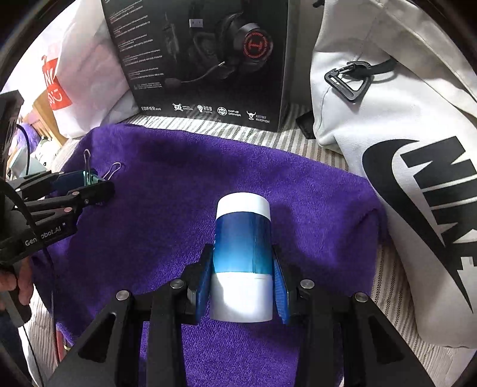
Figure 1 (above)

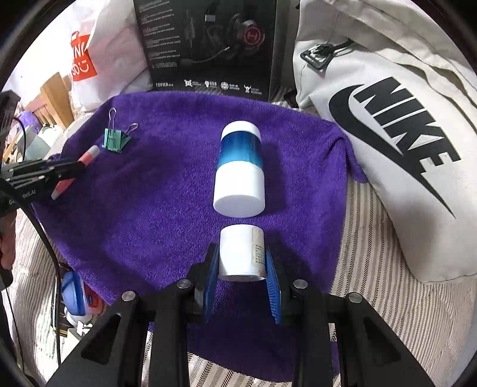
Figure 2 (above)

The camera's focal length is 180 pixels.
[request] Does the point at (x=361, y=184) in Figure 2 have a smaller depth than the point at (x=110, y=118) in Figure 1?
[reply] yes
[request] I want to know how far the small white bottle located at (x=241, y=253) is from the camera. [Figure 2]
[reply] 10.2 centimetres
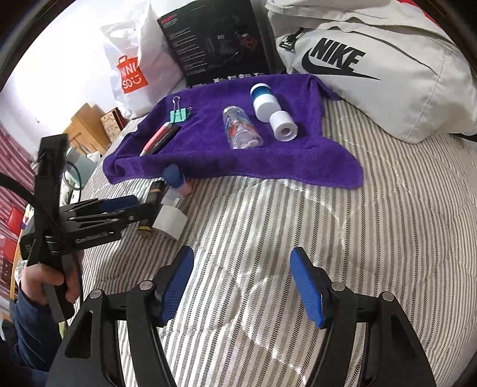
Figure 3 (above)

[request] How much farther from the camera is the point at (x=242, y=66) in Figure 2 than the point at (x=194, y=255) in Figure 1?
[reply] 6.4 centimetres
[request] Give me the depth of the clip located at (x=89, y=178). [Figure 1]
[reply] 14.1 centimetres
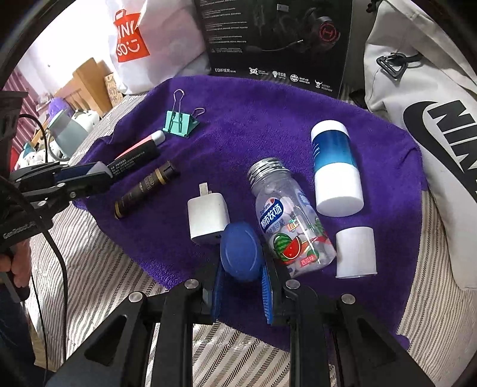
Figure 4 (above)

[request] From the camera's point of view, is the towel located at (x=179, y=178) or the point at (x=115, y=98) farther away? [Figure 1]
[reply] the point at (x=115, y=98)
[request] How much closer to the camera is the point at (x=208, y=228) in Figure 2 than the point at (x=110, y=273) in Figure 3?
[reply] 5.4 centimetres
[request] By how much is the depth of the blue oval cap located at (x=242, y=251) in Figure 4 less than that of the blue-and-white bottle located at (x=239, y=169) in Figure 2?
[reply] 2.4 centimetres
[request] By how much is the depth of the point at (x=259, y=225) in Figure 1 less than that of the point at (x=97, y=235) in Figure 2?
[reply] 3.0 centimetres
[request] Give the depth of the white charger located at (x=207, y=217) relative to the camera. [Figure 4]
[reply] 11.6 centimetres
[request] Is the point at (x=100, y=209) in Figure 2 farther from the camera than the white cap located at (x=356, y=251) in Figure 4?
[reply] yes
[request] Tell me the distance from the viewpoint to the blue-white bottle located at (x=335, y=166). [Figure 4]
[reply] 11.3 centimetres
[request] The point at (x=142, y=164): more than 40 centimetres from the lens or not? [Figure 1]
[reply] no
